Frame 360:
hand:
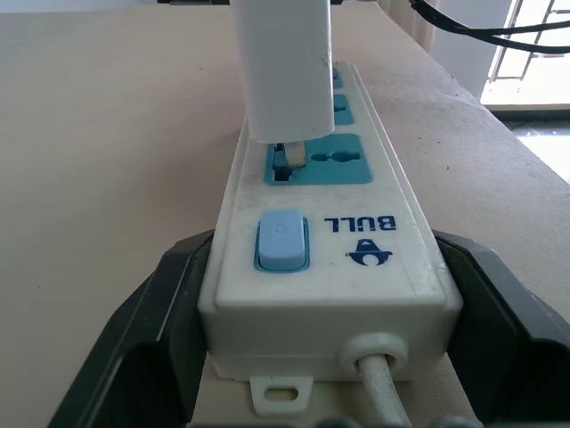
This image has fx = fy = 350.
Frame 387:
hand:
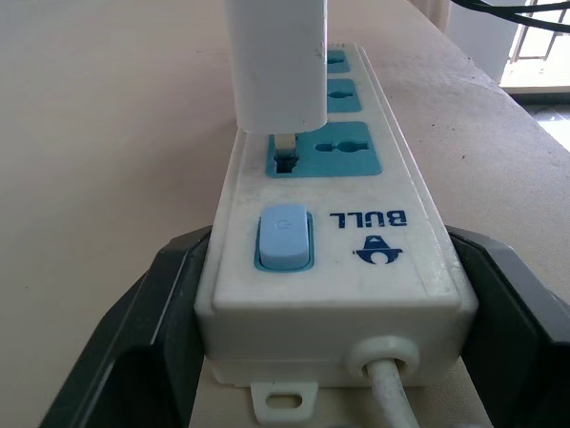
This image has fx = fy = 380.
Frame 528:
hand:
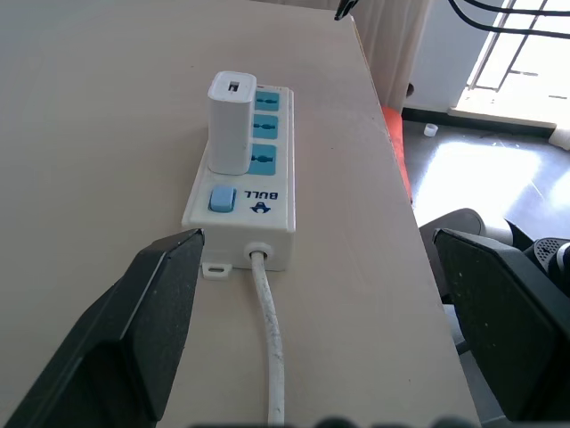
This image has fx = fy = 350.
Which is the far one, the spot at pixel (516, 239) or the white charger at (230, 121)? spot at pixel (516, 239)
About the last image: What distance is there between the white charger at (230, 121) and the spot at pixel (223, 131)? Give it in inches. 0.3
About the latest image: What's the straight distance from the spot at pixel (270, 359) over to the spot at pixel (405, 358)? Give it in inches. 2.7
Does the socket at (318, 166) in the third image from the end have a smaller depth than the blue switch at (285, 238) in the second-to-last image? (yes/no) No
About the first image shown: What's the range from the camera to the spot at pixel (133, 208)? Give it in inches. 6.2
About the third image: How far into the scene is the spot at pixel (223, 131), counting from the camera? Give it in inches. 7.3
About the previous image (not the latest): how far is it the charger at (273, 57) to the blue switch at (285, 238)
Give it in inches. 1.6
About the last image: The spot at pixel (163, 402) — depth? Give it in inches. 2.8
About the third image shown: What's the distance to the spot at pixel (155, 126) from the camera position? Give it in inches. 11.7
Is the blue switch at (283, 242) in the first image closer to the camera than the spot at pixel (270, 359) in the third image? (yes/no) Yes
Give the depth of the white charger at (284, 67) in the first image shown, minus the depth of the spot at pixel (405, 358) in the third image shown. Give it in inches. -3.6
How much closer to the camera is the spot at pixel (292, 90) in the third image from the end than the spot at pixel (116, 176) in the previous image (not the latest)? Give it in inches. 3.5
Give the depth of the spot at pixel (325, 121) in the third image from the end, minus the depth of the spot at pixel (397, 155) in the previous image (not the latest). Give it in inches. -0.9
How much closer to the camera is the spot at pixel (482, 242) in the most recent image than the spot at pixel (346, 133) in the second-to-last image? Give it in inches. 1.7
